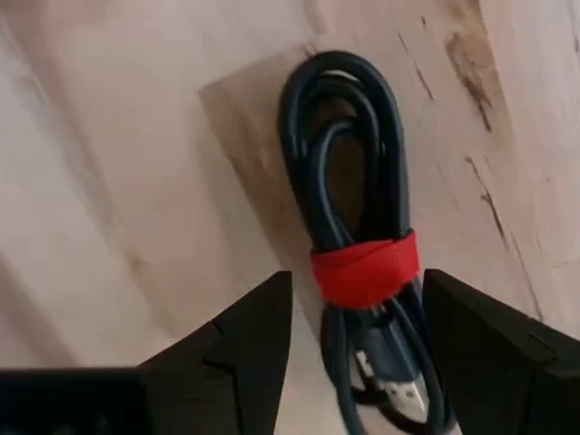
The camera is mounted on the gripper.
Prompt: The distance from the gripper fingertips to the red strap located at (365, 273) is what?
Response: 3 millimetres

